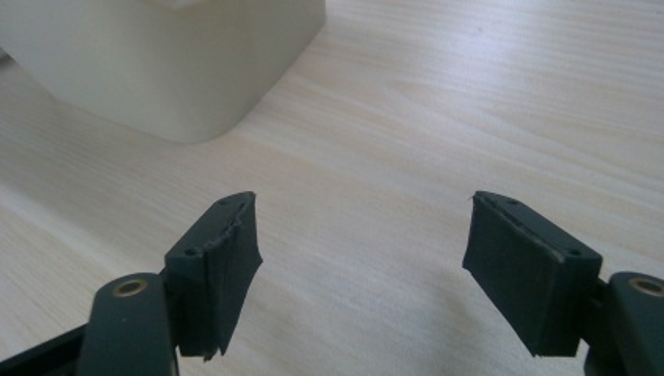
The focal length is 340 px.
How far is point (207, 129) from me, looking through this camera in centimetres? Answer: 16.2
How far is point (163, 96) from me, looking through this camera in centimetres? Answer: 14.2
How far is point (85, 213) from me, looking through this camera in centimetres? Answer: 15.1
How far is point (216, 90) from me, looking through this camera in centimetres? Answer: 15.1
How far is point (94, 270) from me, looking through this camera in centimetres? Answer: 13.5
